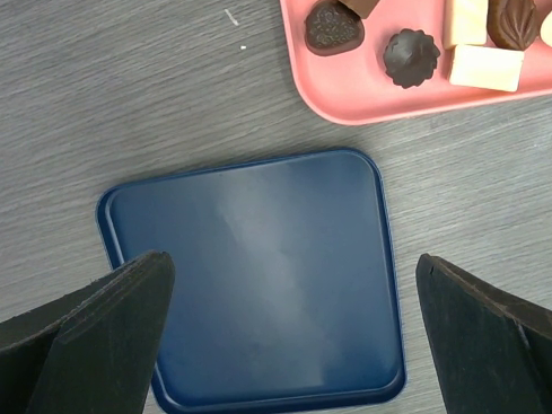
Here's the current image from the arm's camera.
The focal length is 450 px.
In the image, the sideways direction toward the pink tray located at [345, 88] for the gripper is right.
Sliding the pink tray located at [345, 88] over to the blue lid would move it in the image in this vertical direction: down.
